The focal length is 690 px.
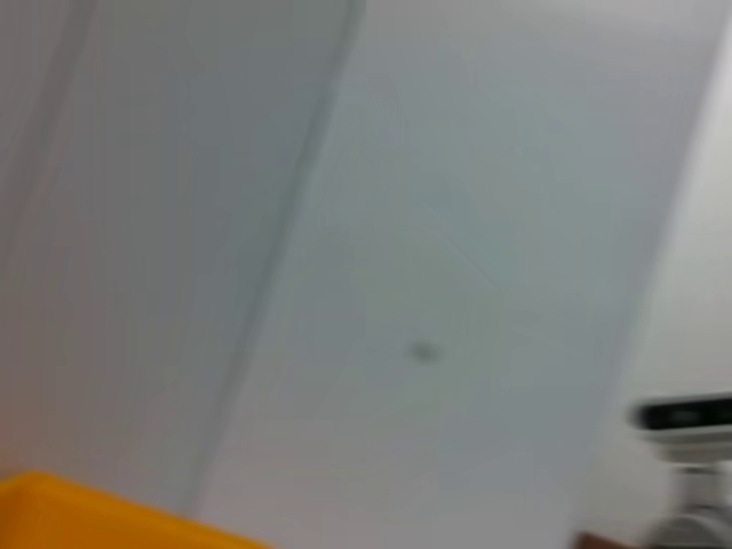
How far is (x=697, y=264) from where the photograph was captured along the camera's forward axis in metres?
1.282

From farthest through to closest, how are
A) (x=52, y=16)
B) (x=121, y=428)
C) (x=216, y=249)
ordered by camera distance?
(x=216, y=249) → (x=121, y=428) → (x=52, y=16)

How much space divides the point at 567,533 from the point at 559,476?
59mm

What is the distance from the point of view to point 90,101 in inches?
17.42

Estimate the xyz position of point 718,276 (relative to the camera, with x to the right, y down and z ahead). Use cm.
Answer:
(65.2, -0.3, 127.3)

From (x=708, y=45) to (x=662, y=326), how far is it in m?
0.680

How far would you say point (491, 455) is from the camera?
733mm

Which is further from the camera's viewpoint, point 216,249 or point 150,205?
point 216,249

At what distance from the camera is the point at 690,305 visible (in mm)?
1279

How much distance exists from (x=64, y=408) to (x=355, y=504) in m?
0.349

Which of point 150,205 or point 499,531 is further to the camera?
point 499,531

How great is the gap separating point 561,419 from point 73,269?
1.634 ft

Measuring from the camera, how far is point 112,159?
480mm

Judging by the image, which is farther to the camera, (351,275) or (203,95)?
(351,275)

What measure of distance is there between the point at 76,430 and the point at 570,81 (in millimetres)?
579

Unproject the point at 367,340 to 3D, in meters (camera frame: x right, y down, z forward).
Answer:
(0.010, 0.068, 0.759)

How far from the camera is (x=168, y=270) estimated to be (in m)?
0.589

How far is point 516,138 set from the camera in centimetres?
74.4

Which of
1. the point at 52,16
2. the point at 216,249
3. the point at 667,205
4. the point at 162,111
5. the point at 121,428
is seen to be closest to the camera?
the point at 52,16

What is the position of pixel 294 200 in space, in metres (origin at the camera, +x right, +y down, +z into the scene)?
(-0.072, -0.086, 0.780)

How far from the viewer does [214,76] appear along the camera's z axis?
0.565 metres

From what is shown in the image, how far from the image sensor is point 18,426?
474 millimetres

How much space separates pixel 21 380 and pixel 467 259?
0.451m
